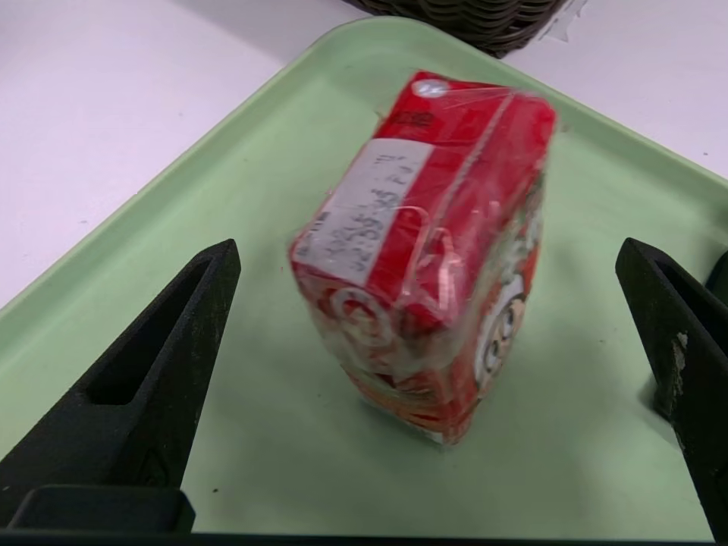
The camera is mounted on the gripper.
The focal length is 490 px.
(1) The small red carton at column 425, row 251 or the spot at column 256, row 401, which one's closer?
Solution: the small red carton at column 425, row 251
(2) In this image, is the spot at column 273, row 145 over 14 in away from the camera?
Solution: no
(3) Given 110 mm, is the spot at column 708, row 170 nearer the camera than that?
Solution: no
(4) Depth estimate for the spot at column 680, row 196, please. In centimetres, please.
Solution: 17.6 cm
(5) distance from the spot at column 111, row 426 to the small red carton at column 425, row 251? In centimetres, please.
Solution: 5.1 cm
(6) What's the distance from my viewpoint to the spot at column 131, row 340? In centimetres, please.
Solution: 8.5 cm
